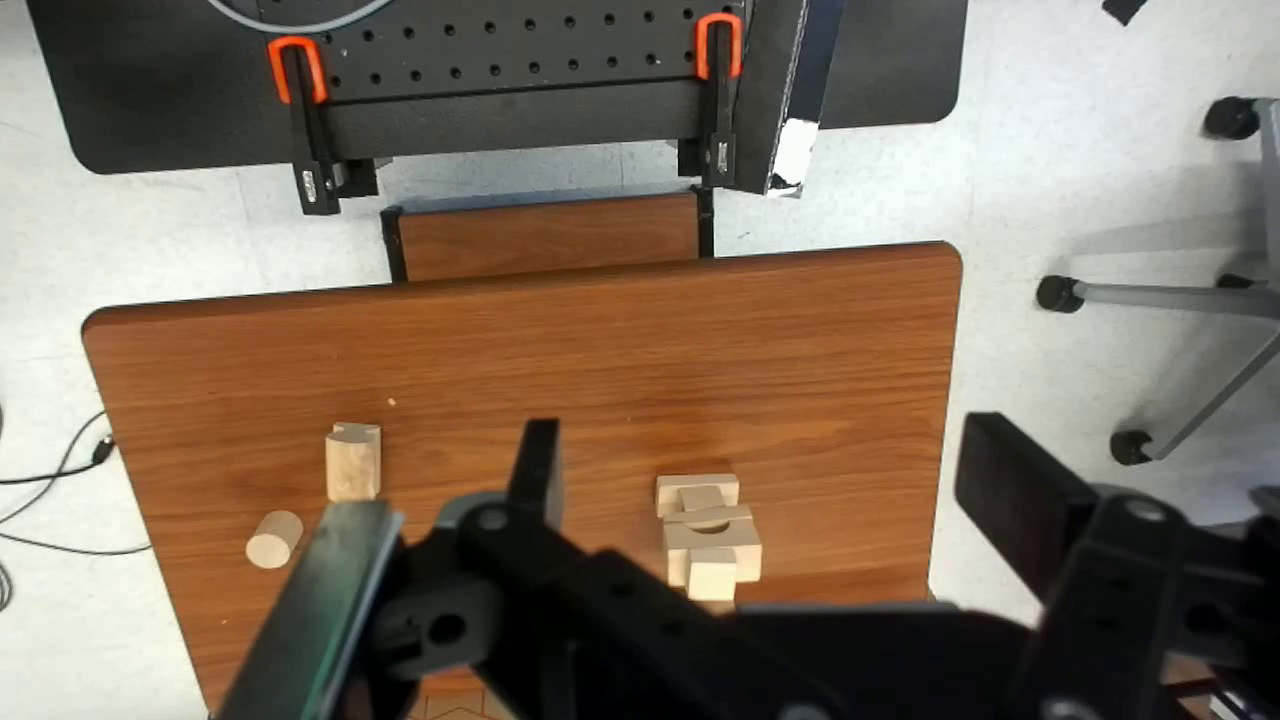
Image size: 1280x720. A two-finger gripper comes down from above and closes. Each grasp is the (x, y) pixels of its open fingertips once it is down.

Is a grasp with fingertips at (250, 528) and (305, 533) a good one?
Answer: Yes

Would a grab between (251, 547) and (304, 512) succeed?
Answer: Yes

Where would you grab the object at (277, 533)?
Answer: [[247, 517], [303, 544]]

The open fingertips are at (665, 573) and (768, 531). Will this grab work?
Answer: Yes

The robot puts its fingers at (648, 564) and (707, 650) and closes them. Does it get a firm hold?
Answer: No

